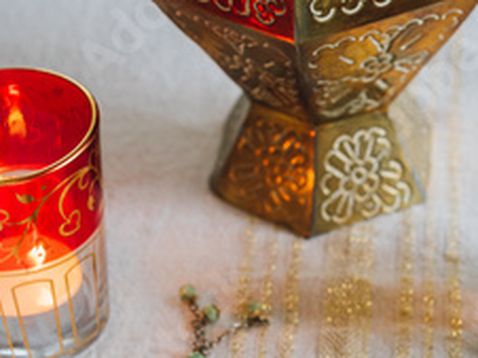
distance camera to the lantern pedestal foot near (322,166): 77.8 cm
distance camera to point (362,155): 78.3 cm
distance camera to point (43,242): 69.4 cm
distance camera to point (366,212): 78.9 cm
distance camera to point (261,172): 78.8 cm
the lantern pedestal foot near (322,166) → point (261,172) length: 2.6 cm
